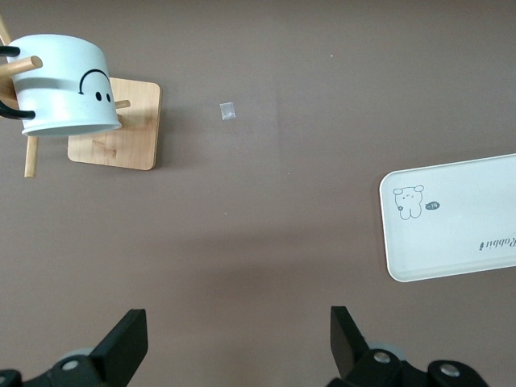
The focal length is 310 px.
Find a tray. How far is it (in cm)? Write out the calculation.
Pixel: (448, 214)
Opposite edges: (445, 164), (460, 273)
Size in the image = sqrt((460 - 445)^2 + (273 - 164)^2) = 110 px
Actual size: about 21.5 cm
Distance = focal length * actual size / size in the image = 310 * 21.5 / 110 = 60.6 cm
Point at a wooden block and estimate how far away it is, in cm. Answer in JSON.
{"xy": [127, 147], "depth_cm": 57.2}
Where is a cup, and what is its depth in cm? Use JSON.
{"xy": [65, 96], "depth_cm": 29.9}
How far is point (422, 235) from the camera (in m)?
0.60
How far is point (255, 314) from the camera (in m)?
0.61
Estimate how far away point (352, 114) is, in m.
0.58
